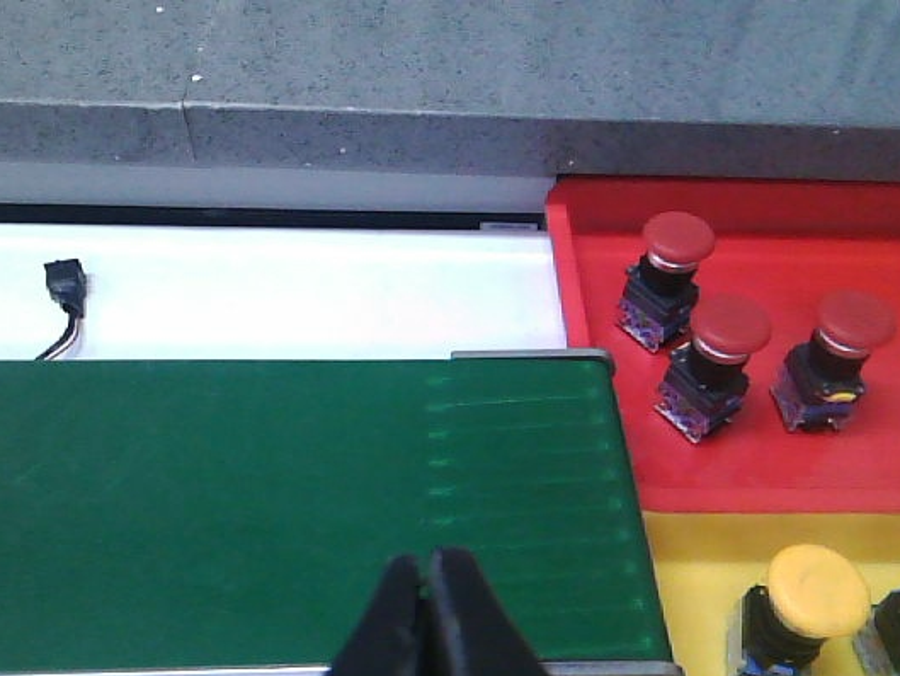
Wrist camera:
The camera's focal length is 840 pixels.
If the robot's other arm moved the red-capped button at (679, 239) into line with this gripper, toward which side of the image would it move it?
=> left
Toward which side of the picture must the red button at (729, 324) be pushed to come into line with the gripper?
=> left
